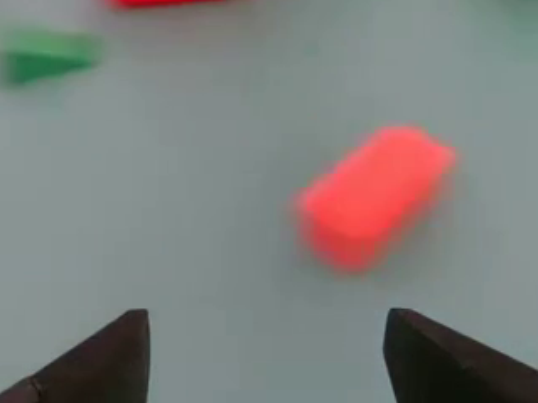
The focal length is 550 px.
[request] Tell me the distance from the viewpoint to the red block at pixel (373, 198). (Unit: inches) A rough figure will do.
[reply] Approximately 9 inches
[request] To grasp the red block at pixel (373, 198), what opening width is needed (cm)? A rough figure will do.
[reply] Approximately 4 centimeters
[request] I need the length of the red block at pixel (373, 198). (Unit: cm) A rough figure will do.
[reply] Approximately 7 centimeters
